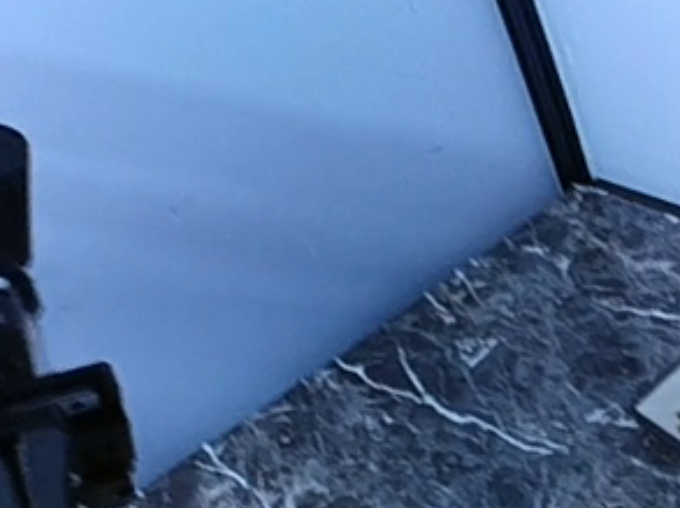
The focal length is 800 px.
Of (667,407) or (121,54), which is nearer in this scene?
(667,407)

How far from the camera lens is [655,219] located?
0.773 metres

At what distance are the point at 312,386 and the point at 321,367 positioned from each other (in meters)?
0.025

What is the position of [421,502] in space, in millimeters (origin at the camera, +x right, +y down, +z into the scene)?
(62, 199, 613)

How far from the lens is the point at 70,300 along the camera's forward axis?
737 mm

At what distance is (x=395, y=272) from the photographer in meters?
0.881

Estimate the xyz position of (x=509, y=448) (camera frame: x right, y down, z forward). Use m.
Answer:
(0.134, 0.158, 0.618)

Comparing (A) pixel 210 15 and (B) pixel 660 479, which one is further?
(A) pixel 210 15

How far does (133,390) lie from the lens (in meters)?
0.790

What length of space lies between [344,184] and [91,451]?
0.541 m

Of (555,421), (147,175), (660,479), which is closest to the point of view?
(660,479)

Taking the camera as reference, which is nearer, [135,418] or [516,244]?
[135,418]

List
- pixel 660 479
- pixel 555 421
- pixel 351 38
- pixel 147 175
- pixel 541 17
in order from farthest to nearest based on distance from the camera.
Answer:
1. pixel 541 17
2. pixel 351 38
3. pixel 147 175
4. pixel 555 421
5. pixel 660 479

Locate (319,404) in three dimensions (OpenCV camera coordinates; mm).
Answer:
(-21, 147, 770)

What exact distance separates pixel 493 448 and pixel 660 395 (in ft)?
0.467

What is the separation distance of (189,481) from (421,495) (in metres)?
0.251

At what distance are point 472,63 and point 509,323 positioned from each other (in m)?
0.296

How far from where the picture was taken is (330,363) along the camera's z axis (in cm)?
82.3

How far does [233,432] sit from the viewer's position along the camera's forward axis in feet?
2.592

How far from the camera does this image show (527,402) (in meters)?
0.652

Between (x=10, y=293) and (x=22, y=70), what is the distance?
1.589 ft

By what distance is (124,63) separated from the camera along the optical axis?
2.273 ft

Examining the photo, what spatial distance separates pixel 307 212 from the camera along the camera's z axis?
816mm
